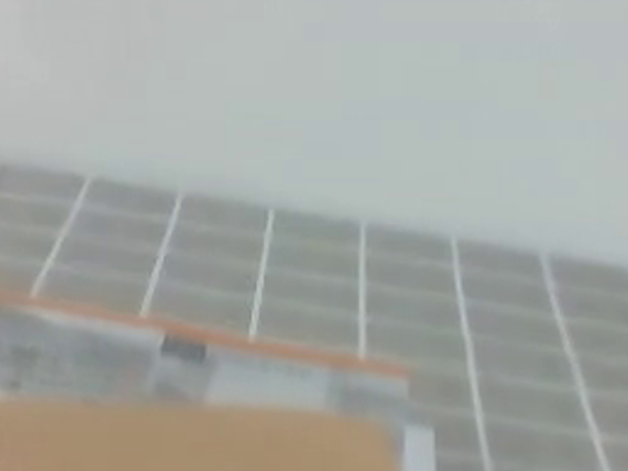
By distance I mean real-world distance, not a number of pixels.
* **est. distance the spot at pixel x=441, y=313 to the spot at pixel x=233, y=274:** 3.9 inches
* **the spot at pixel x=226, y=450 camera range:** 16.5 inches
* **proximity winner the spot at pixel x=257, y=452 vs the spot at pixel x=233, y=274:** the spot at pixel x=257, y=452
* **the spot at pixel x=529, y=145 distance from viewpoint:** 29.4 inches
* **the spot at pixel x=282, y=174 distance from lens:** 29.8 inches
* **depth of the spot at pixel x=441, y=313:** 27.0 inches
* **camera depth of the spot at pixel x=592, y=303:** 28.6 inches
